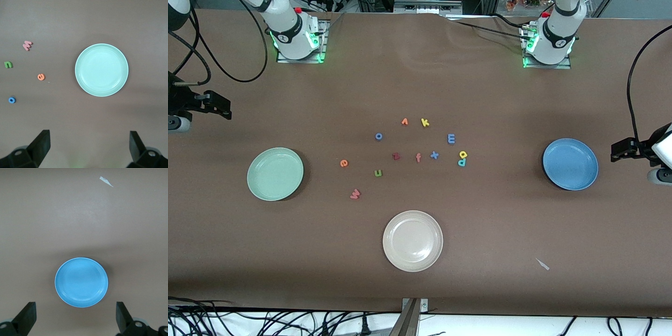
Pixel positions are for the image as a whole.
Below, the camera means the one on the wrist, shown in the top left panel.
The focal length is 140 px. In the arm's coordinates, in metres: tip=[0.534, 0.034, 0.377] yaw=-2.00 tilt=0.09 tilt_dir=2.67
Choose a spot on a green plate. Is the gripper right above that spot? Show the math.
Green plate: pixel (101, 69)
Spot straight below the gripper: (96, 80)
Gap right in the image ≈ 0.020 m
Gap up in the image ≈ 0.042 m
Image right, in the arm's axes = (cos(yaw), sin(yaw)) = (cos(-2.00), sin(-2.00)) = (-0.416, -0.909)
Image up, in the arm's axes = (-sin(yaw), cos(yaw)) = (0.909, -0.416)
Move = gap right * image right + gap up * image up = 0.020 * (-0.416, -0.909) + 0.042 * (0.909, -0.416) = (0.030, -0.036) m
Target = tip + move = (0.534, 0.034) + (0.030, -0.036) = (0.564, -0.002) m
Length of the move = sqrt(0.030^2 + (-0.036)^2) = 0.047 m
Lined up (within 0.02 m)? 0.047 >= 0.02, so no
